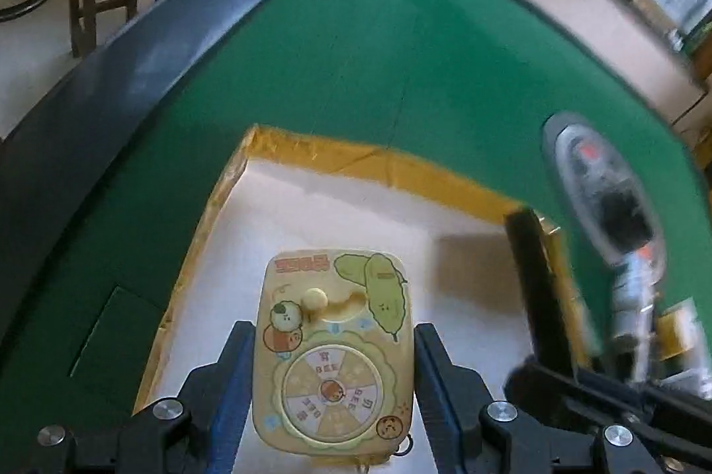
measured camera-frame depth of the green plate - no green plate in view
